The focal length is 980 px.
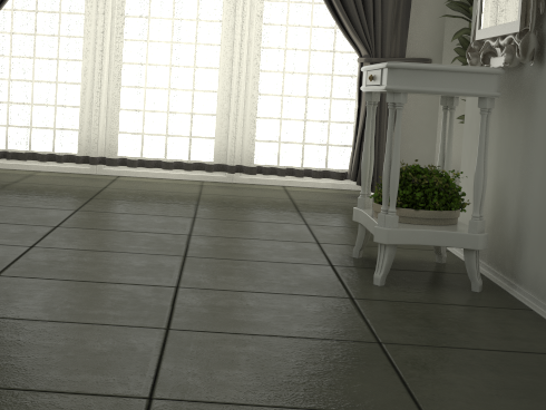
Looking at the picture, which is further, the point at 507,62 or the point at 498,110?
the point at 498,110

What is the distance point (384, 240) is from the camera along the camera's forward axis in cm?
357

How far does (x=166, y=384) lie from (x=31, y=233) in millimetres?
2175

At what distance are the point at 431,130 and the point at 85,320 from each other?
459 centimetres

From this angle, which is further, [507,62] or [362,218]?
[362,218]

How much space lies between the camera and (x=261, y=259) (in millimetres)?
3994

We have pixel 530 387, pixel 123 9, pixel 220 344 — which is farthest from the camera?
pixel 123 9

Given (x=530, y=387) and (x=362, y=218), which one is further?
(x=362, y=218)

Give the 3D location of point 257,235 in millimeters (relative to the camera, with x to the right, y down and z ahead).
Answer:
(-72, 143, 4638)

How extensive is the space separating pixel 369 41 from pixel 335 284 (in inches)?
130

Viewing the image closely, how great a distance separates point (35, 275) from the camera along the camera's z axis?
333 cm

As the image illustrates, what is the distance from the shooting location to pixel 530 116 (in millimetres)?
3592

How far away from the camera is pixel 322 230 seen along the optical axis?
4.98 metres

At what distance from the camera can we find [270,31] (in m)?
6.82

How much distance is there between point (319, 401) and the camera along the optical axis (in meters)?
2.20

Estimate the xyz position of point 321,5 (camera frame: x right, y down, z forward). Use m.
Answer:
(0.33, -1.37, 6.74)

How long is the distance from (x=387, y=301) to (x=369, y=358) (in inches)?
29.9

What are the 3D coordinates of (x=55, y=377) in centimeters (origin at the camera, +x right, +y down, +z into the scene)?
(-49, 39, 222)

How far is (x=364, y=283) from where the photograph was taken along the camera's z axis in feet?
11.9

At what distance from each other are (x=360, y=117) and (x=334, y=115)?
1.04 feet

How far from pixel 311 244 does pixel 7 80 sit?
10.6 feet

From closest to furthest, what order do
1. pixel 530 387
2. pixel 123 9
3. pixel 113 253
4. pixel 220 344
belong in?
pixel 530 387, pixel 220 344, pixel 113 253, pixel 123 9

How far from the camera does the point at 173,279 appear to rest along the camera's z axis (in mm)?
3448
